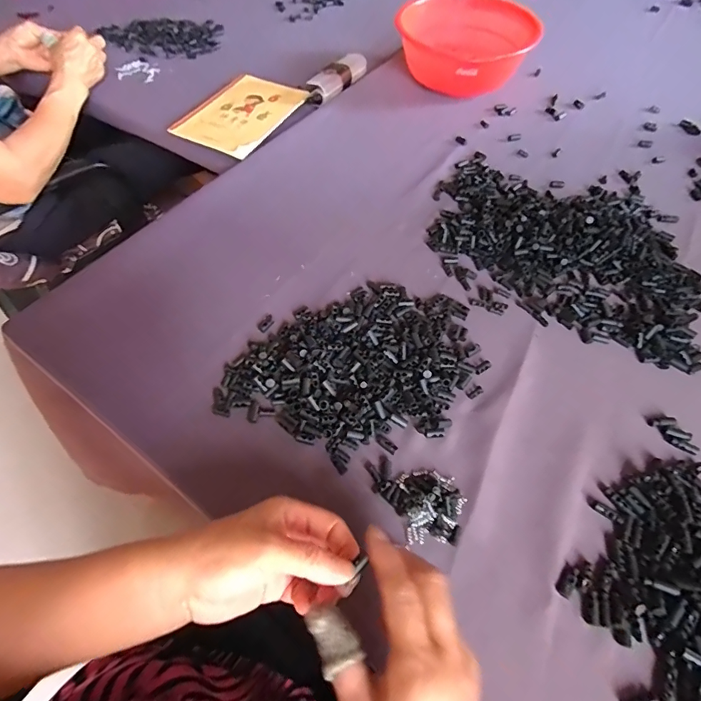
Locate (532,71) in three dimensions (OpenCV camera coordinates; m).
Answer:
(0.352, -0.539, 0.809)

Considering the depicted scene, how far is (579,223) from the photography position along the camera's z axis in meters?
0.541

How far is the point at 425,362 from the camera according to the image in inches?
17.19

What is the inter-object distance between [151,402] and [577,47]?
1069mm

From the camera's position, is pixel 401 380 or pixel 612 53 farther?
pixel 612 53

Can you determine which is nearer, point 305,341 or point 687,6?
point 305,341

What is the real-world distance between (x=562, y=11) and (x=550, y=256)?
34.17 inches

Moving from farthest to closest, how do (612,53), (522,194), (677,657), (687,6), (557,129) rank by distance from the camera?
(687,6) → (612,53) → (557,129) → (522,194) → (677,657)

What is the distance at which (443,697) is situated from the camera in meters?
0.221

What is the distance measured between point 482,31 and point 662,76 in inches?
15.53

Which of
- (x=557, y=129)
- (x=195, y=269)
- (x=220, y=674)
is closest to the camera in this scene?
(x=220, y=674)

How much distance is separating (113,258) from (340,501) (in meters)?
0.396

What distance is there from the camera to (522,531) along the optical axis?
1.201 feet

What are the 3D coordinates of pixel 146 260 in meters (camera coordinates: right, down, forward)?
(-0.245, -0.109, 0.504)

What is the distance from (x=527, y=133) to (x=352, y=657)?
30.03 inches

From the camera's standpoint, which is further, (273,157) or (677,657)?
(273,157)

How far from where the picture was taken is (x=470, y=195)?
593 mm

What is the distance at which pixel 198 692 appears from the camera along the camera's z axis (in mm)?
347

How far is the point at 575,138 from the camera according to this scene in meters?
0.689

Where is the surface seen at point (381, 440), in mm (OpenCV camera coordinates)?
(30, 87, 403)

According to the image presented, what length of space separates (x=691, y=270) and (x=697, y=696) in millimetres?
462

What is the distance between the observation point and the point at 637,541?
0.362 metres

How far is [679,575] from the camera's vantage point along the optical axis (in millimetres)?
344
